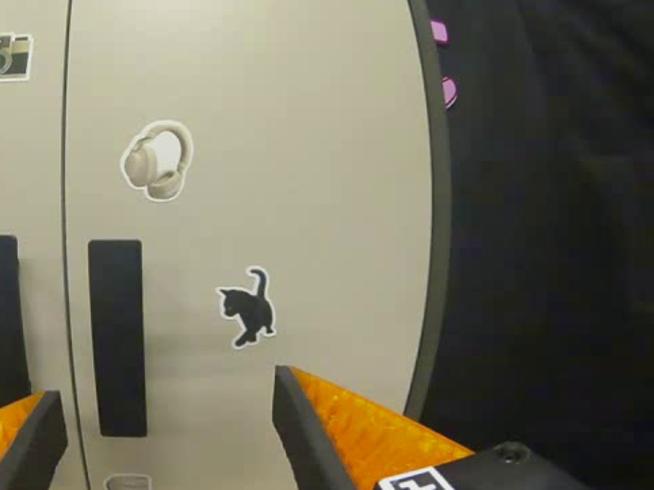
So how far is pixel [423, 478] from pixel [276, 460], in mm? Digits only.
283
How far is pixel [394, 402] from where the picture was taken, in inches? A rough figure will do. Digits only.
14
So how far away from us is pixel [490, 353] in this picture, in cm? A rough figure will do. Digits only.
105
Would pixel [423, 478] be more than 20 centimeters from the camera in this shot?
no
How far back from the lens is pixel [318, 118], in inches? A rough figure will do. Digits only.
11
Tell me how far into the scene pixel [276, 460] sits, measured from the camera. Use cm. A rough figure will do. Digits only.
32
